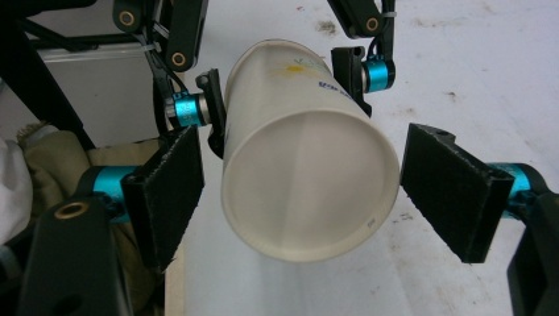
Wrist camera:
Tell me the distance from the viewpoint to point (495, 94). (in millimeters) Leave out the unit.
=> 278
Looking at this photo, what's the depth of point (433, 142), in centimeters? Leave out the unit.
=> 7.9
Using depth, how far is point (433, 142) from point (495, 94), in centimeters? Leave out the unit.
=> 26.6
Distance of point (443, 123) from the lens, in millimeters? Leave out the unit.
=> 259
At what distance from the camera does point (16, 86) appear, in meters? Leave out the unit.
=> 0.376
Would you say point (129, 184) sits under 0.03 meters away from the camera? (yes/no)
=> No.
